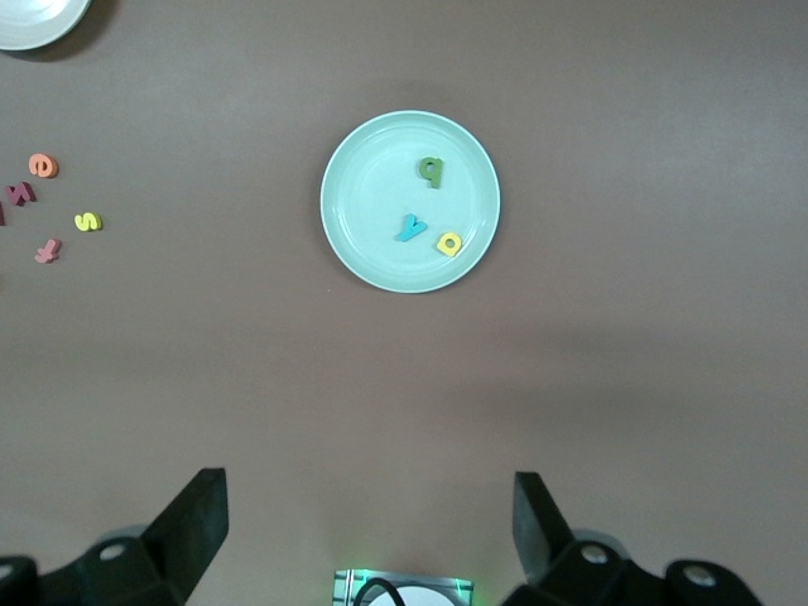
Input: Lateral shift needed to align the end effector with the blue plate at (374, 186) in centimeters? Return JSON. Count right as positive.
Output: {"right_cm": -2.3}
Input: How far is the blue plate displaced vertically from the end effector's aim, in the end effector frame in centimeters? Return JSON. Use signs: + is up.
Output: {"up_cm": 14.8}
